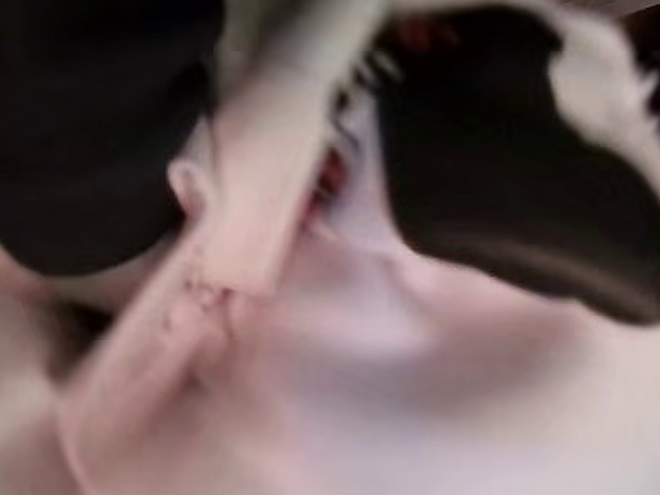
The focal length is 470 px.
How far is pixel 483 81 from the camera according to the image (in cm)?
8.0

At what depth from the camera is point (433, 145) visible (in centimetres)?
8.0

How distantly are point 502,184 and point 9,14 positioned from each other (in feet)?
0.26

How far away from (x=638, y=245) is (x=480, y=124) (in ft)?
0.10

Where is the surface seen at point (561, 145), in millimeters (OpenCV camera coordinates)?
(36, -16, 79)

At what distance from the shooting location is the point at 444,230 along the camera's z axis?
0.08 meters

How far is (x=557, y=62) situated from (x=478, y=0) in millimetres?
18

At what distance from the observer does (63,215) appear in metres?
0.08

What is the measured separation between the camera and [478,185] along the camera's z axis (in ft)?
0.25

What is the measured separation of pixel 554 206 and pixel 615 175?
0.043ft

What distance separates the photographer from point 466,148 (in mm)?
78

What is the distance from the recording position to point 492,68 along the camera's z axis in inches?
3.15

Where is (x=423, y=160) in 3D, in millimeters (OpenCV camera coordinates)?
(15, -14, 80)

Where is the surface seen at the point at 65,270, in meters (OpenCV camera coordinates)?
(-0.048, 0.004, 0.083)

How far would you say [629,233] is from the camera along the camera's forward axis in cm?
7.7

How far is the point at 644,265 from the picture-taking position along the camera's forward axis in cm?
7.7

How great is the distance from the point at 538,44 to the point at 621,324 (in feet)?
0.16
